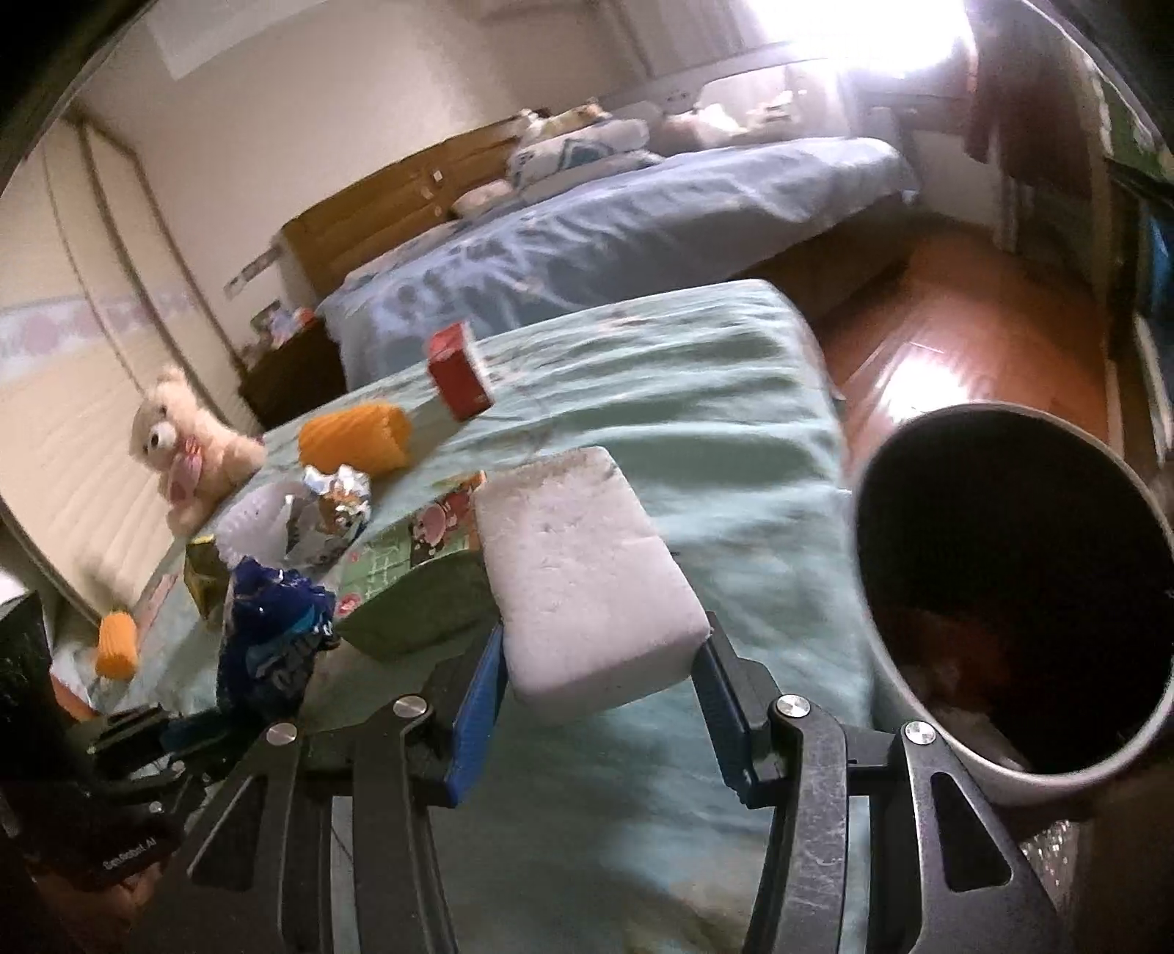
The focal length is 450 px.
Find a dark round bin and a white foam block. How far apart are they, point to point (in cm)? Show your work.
Dark round bin: pixel (976, 531), depth ≈ 20.0 cm
White foam block: pixel (605, 621), depth ≈ 10.3 cm
Gap across the image ≈ 22.6 cm
Depth gap = 20.0 - 10.3 = 9.7 cm
Straight-line distance = √(gap across the image² + depth gap²) = √(22.6² + 9.7²) = 24.6 cm
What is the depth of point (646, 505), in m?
0.189
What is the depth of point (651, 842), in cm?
9.7
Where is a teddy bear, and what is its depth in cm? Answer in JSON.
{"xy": [226, 459], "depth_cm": 44.5}
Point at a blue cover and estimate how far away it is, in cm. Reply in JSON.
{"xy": [690, 220], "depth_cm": 64.8}
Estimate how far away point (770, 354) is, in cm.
22.9
